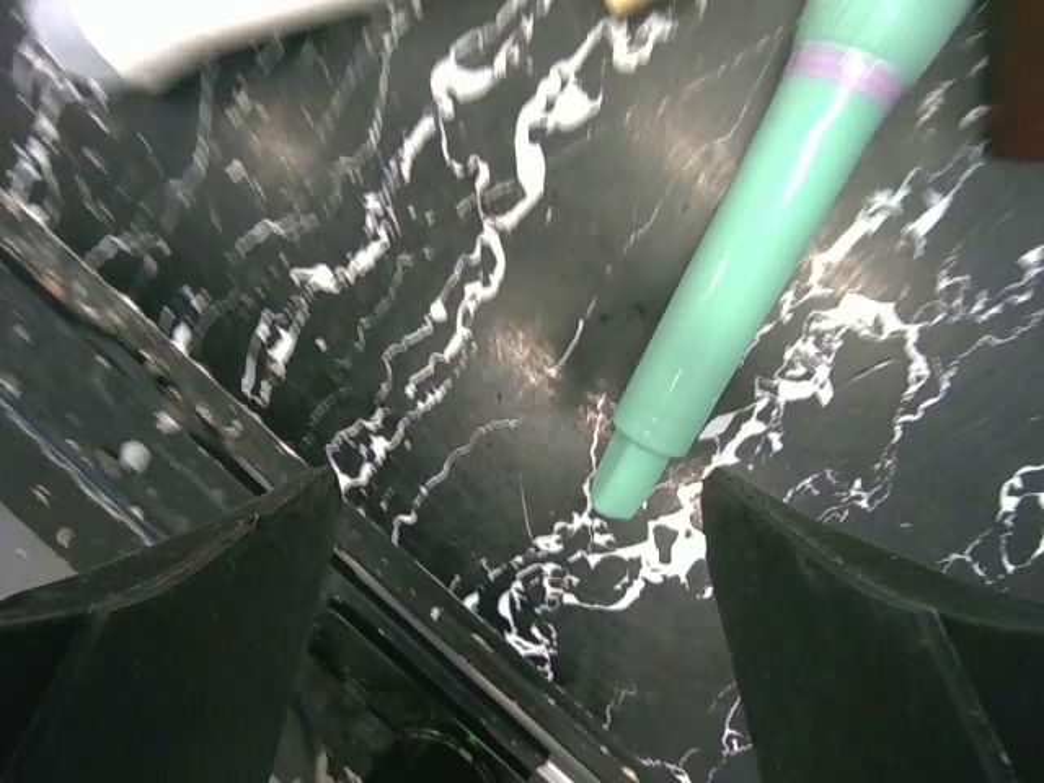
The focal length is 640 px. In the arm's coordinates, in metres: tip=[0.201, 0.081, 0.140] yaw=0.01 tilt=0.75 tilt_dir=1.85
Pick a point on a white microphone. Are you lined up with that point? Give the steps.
White microphone: pixel (124, 44)
Going straight down, the gripper lands at: (591, 403)
Gap right in the picture: about -0.178 m
Gap up in the picture: about 0.141 m
Picture right, in the arm's axes = (cos(yaw), sin(yaw)) = (cos(0.01), sin(0.01)) = (1.000, 0.010)
Picture up, in the arm's axes = (-sin(yaw), cos(yaw)) = (-0.010, 1.000)
Move = gap right * picture right + gap up * picture up = -0.178 * (1.000, 0.010) + 0.141 * (-0.010, 1.000) = (-0.179, 0.139) m
Target = tip + move = (0.201, 0.081) + (-0.179, 0.139) = (0.022, 0.220) m
Length of the move = sqrt((-0.179)^2 + 0.139^2) = 0.227 m
Lined up (within 0.02 m)? 0.227 >= 0.02, so no
